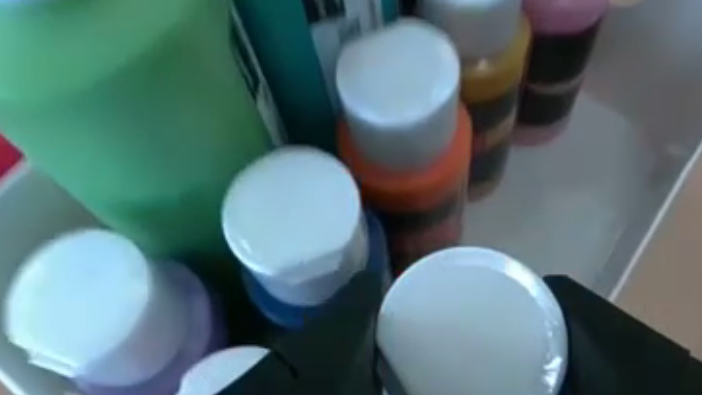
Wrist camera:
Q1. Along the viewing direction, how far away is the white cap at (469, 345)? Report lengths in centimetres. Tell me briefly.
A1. The white cap at (469, 345) is at a depth of 8.8 cm.

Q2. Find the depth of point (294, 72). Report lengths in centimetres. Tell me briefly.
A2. Along the camera's viewing axis, point (294, 72) is 14.7 cm out.

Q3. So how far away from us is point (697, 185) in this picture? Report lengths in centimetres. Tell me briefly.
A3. Looking through the camera, point (697, 185) is about 22.2 cm away.

